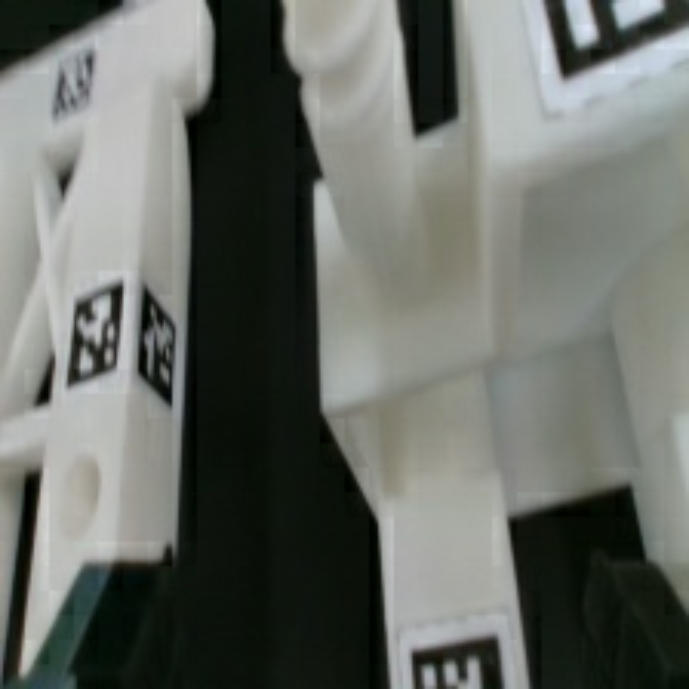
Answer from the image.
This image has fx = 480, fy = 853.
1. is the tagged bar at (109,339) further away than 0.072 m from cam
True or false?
true
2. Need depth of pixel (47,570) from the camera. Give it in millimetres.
147
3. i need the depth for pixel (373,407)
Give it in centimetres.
8.9
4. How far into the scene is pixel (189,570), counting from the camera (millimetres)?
167
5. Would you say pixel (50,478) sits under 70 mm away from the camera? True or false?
false
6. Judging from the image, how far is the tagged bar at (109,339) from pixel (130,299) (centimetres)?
1.0
